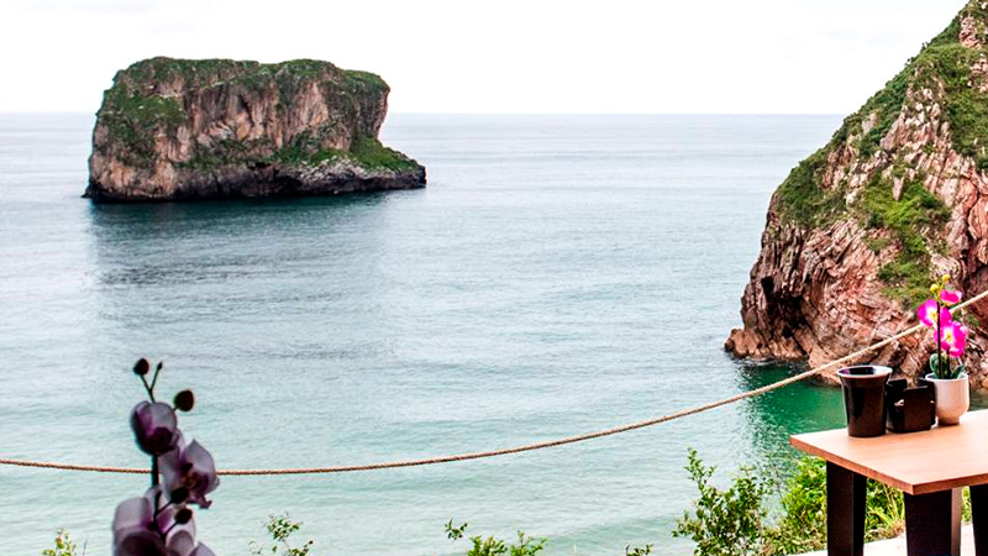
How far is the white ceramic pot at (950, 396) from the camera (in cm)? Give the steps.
Opposite edges: (947, 379), (947, 426)
Real span ≈ 17.4 cm
Span in pixels = 426 - 379 = 47 px
Focal length ≈ 1200 px
Depth = focal length · real span / span in pixels = 1200 · 17.4 / 47 = 444.3 cm
